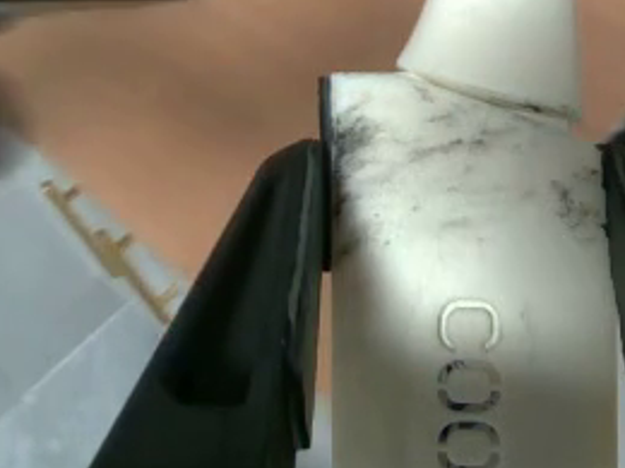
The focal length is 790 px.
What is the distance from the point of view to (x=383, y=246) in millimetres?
131

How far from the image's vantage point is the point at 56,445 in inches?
56.31

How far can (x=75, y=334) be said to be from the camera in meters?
1.410

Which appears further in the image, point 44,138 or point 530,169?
point 44,138

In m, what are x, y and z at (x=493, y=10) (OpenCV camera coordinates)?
(0.033, -0.041, 0.138)

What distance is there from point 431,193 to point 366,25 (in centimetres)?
55.6

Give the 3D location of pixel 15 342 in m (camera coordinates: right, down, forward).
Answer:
(-0.473, 0.172, 1.333)

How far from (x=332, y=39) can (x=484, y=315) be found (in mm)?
564

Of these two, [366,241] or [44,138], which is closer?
[366,241]

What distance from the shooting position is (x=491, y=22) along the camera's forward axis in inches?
5.43

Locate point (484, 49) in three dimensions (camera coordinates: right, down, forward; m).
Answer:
(0.031, -0.034, 0.138)

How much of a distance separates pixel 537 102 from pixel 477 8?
2.0 centimetres

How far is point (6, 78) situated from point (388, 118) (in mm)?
656

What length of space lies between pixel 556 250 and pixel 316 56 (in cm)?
54.5

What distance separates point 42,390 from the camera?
146.8 centimetres

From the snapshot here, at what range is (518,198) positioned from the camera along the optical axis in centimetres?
13.3

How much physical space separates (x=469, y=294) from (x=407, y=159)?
0.088 feet

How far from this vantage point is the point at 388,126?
13.9 cm

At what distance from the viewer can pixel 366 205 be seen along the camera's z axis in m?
0.135

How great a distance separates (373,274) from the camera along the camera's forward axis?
12.9 cm
